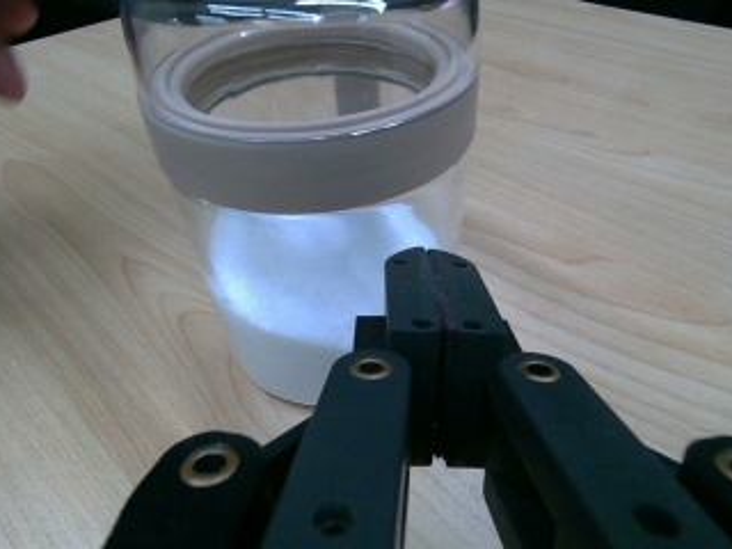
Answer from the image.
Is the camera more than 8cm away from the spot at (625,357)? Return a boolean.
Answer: true
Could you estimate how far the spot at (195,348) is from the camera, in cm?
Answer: 17.5
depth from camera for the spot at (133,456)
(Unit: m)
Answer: 0.147
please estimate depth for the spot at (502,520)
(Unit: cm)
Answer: 7.2
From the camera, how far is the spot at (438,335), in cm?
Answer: 7.9
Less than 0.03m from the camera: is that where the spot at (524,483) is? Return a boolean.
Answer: false
